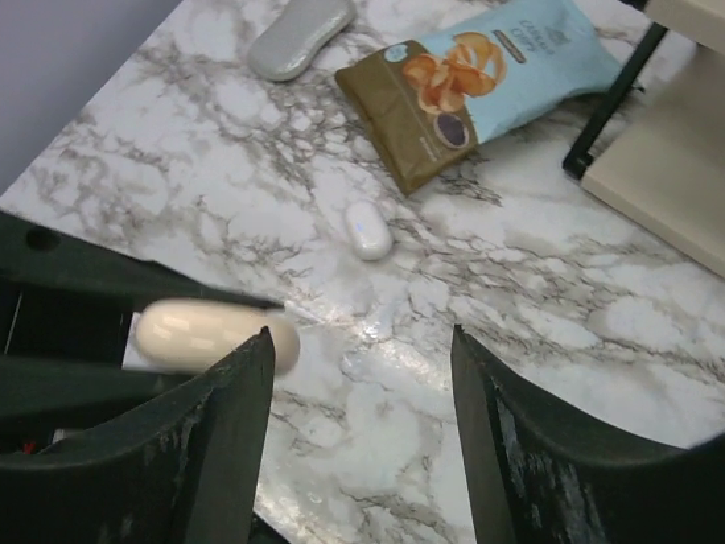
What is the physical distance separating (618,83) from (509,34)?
140 mm

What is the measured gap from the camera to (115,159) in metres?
0.659

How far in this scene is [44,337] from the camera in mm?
187

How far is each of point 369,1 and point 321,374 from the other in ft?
1.587

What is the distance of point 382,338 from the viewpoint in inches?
19.77

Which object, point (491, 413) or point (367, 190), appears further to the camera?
point (367, 190)

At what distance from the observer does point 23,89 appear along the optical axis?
668 mm

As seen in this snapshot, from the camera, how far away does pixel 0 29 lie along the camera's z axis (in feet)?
2.031

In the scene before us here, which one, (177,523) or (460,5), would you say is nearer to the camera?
(177,523)

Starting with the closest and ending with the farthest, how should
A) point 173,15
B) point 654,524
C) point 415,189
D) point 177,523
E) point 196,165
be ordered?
point 654,524 → point 177,523 → point 415,189 → point 196,165 → point 173,15

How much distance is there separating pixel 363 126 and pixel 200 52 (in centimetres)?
27.1

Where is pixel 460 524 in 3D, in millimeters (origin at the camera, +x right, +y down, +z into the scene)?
(82, 212, 428)

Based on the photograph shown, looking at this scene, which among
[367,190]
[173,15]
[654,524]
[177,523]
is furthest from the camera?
[173,15]

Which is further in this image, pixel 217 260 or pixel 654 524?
pixel 217 260

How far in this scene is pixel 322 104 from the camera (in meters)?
0.624

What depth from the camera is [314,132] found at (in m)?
0.611

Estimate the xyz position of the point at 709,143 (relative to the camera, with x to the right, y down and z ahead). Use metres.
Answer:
(0.333, -0.123, 0.480)

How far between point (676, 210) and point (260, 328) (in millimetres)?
439

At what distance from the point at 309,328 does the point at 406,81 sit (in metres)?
0.284

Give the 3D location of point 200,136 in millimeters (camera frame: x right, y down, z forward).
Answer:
(-199, -166, 644)

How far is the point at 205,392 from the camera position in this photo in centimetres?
9.9

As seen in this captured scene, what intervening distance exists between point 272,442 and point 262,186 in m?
0.282

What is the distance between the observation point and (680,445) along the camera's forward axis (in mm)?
415
